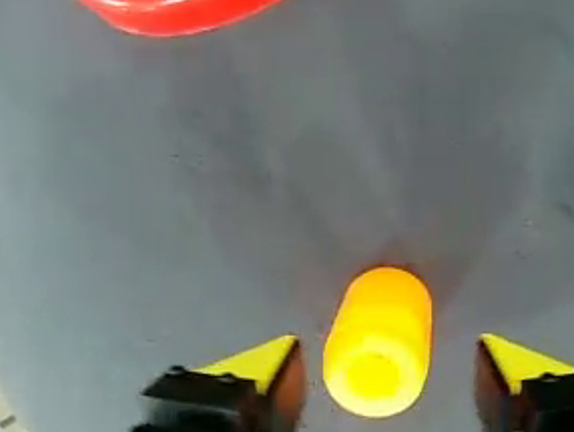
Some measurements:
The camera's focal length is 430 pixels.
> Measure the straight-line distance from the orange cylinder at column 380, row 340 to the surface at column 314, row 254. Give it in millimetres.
~59 mm
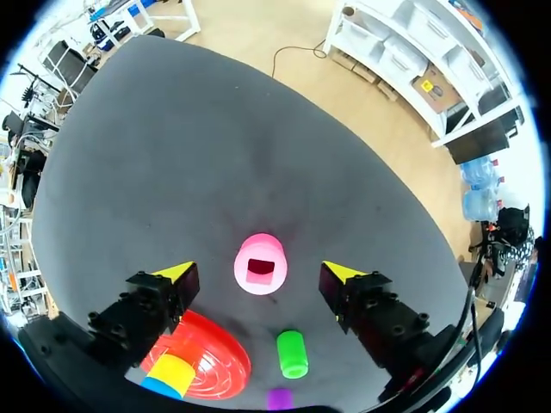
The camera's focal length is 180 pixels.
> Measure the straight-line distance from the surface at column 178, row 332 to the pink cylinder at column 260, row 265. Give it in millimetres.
~125 mm
